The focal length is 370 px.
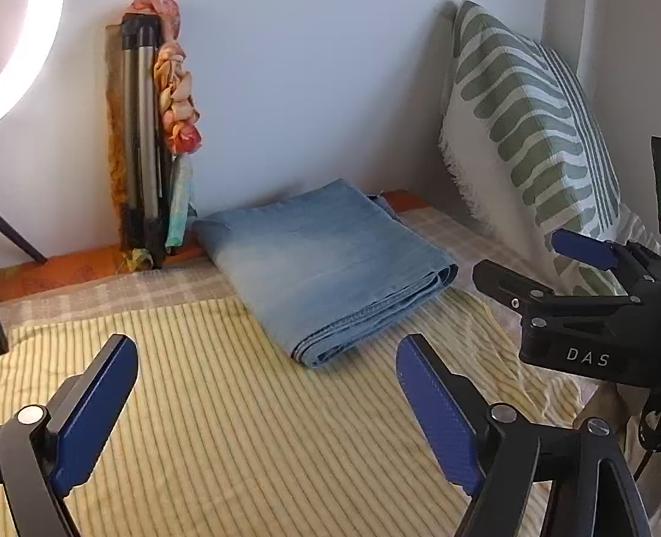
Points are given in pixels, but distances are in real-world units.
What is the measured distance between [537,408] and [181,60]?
0.48m

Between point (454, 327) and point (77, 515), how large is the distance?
386 mm

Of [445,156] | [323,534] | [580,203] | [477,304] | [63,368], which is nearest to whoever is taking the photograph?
[323,534]

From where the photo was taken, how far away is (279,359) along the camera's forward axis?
324 mm

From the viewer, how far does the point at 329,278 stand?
1.262 feet

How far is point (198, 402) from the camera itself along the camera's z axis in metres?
0.27

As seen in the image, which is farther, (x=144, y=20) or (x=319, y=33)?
(x=319, y=33)

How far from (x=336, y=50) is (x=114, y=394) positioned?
1.777 ft

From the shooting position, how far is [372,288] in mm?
377

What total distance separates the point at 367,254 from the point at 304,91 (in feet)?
0.85

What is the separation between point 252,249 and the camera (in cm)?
41.0

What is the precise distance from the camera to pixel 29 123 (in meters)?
0.29

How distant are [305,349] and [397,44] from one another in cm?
51.6

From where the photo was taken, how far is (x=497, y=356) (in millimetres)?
358

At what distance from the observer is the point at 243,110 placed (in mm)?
453

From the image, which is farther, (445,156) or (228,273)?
(445,156)

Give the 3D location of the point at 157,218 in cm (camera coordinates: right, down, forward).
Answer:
(-18.6, -5.3, 36.8)

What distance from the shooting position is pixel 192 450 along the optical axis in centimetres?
23.1

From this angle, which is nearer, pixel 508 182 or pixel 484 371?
pixel 484 371

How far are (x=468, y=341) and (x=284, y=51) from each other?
429mm

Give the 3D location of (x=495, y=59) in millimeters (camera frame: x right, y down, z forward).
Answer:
(313, -357, 540)

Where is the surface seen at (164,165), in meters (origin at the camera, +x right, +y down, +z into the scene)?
(-0.173, -0.108, 0.351)

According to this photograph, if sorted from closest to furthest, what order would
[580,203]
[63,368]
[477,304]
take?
[63,368] → [477,304] → [580,203]
